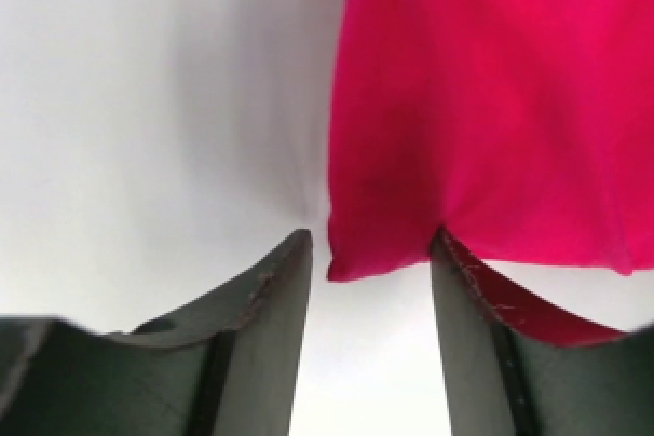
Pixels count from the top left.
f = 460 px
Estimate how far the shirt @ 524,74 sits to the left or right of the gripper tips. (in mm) right by 47
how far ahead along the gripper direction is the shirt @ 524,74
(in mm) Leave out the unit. 31
